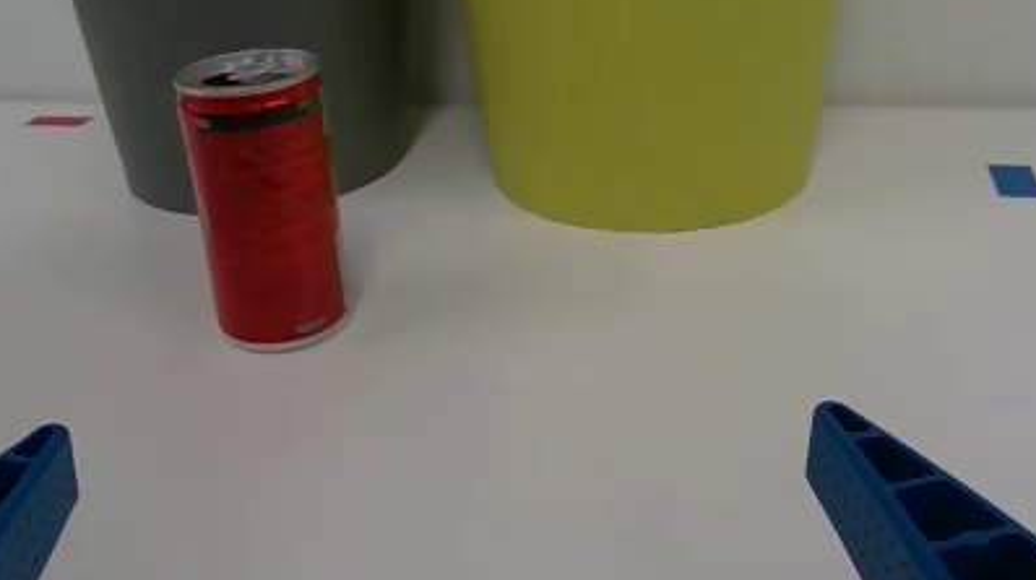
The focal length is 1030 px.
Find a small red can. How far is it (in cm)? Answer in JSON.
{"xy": [259, 149], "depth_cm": 35.1}
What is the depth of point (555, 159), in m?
0.462
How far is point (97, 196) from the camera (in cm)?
55.3
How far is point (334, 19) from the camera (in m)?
0.488
